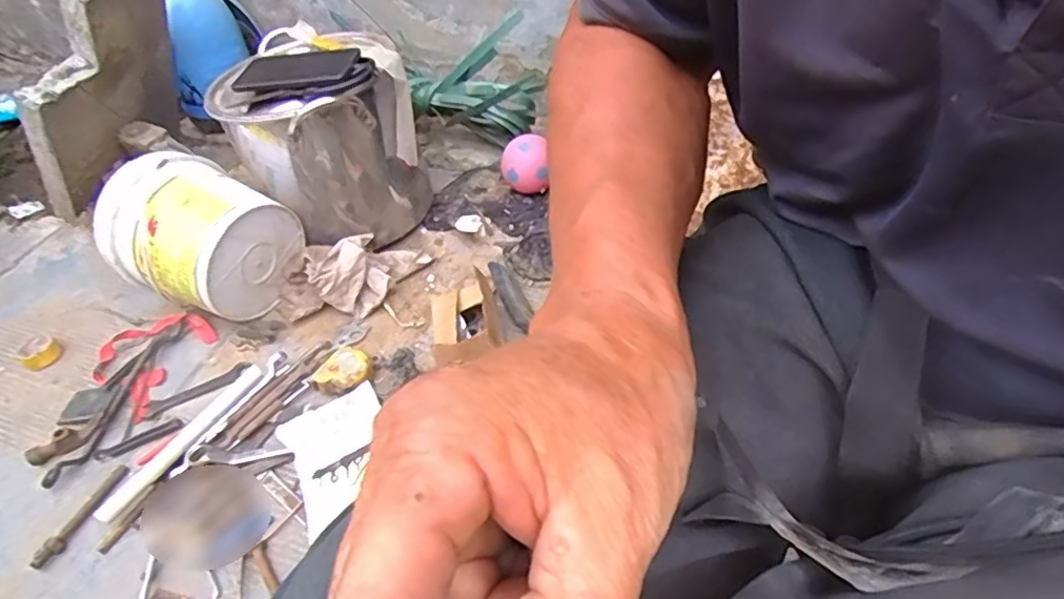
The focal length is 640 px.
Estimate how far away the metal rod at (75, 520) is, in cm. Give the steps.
Endpoints: (129, 469), (32, 568)
Physical span ≈ 15.9 cm
Span in the image = √((129 − 32)² + (568 − 469)²) = 139 px
Distance = focal length × physical span ÷ span in the image = 640 × 15.9 ÷ 139 = 73.2 cm
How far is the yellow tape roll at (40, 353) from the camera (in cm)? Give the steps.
Endpoints: (17, 353), (62, 353)
Physical span ≈ 6.5 cm
Span in the image = 62 − 17 = 45 px
Distance = focal length × physical span ÷ span in the image = 640 × 6.5 ÷ 45 = 92.4 cm
